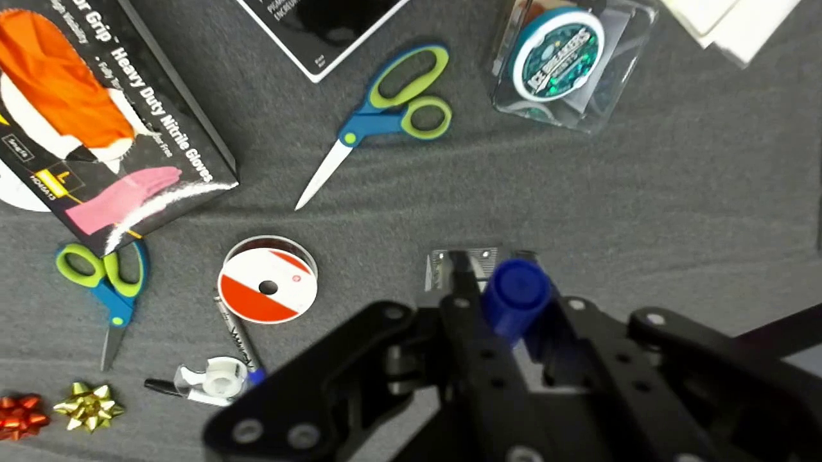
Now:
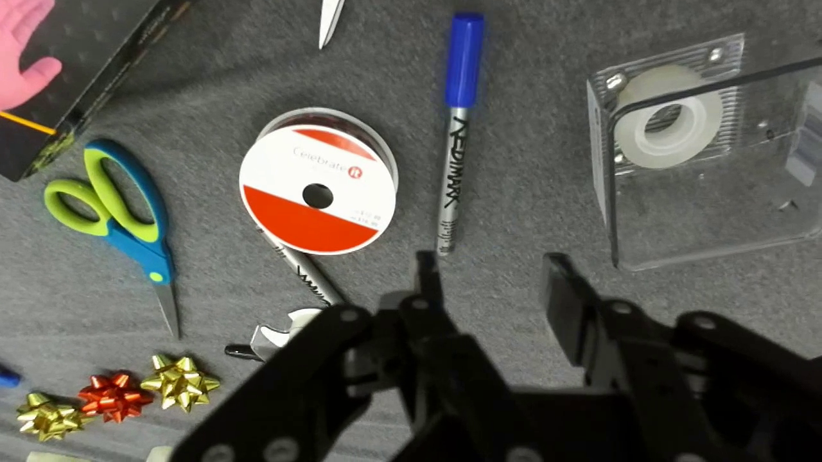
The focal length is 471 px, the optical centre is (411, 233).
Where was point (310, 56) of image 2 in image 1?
[288, 212]
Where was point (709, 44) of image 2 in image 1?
[483, 249]
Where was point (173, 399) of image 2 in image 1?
[80, 421]
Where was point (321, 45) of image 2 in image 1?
[296, 208]
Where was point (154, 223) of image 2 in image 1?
[137, 284]
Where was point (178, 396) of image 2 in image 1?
[86, 419]
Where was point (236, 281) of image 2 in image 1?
[176, 331]
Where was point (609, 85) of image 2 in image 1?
[438, 257]
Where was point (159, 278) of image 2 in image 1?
[119, 322]
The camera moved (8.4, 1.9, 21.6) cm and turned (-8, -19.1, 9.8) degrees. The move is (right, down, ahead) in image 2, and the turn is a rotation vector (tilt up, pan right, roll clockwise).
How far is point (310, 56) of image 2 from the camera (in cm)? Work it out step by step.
Same point in image 1: (288, 212)
Lens distortion: small
Corrected for the turn = (288, 212) rotated by (8, 19.1, -9.8) degrees = (439, 154)
Disparity in x = 439 - 310 = 129 px
Pixels from centre = 439 - 411 = 28 px
Depth = (focal length · move right - pixels from centre · move ahead) / disparity = (471 · 8.4 - 28 · 21.6) / 129 = (3956.4 - 604.8) / 129 = 3351.6 / 129 = 26.0 cm
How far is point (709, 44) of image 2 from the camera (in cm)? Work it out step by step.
Same point in image 1: (483, 249)
Lens distortion: small
Corrected for the turn = (483, 249) rotated by (8, 19.1, -9.8) degrees = (656, 152)
Disparity in y = 152 - 44 = 108 px
Pixels from centre = 152 - 233 = -81 px
Depth = (focal length · move down - pixels from centre · move ahead) / disparity = (471 · 1.9 - (-81) · 21.6) / 108 = (894.9 - (-1749.6)) / 108 = 2644.5 / 108 = 24.5 cm
